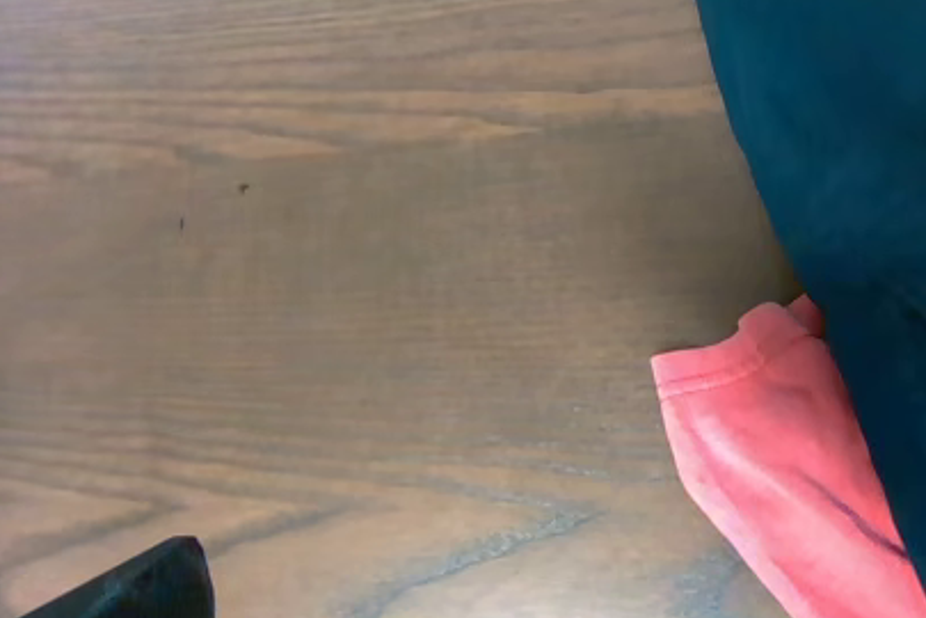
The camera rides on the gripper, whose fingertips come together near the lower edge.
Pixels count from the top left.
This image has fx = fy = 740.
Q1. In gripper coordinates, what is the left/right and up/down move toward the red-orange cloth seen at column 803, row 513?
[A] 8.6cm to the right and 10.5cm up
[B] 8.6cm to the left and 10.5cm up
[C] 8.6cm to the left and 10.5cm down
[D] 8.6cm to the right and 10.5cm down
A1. [D]

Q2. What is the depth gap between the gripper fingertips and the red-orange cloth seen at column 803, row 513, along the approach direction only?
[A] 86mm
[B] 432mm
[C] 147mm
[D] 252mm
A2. [C]

